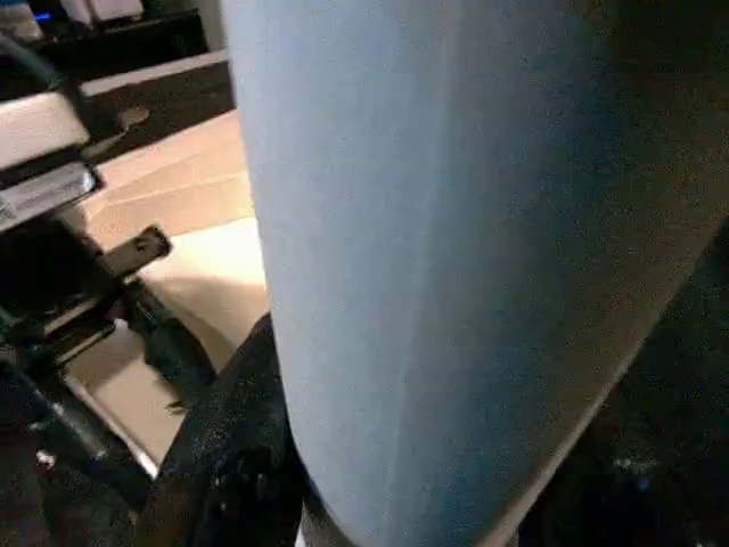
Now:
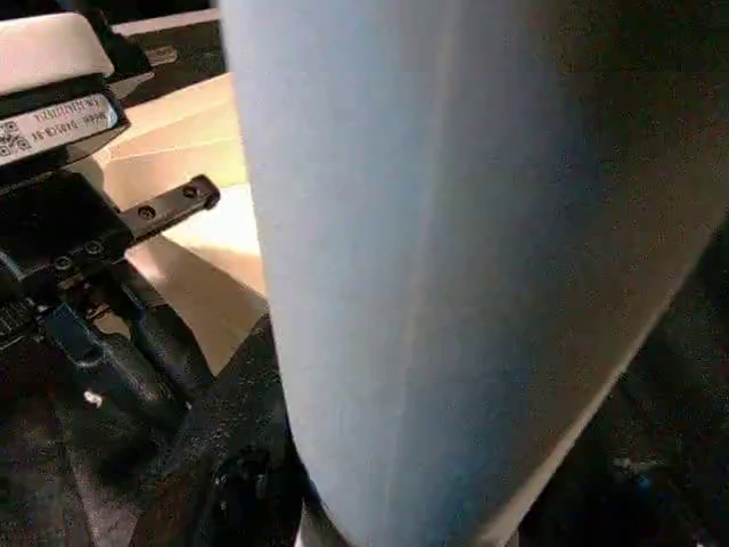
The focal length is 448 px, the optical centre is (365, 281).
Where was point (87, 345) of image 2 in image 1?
[37, 406]
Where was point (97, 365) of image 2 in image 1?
[47, 425]
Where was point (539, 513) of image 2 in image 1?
on the gripper
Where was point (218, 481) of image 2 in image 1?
on the gripper
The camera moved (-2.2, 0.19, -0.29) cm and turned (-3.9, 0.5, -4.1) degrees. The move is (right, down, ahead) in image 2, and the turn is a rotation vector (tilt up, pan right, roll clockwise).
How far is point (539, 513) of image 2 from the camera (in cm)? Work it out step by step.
In image 1: it moves with the camera, so can't triangulate
Depth ≈ 7.4 cm
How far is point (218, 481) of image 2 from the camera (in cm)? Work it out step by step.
In image 1: it moves with the camera, so can't triangulate
Depth ≈ 6.3 cm
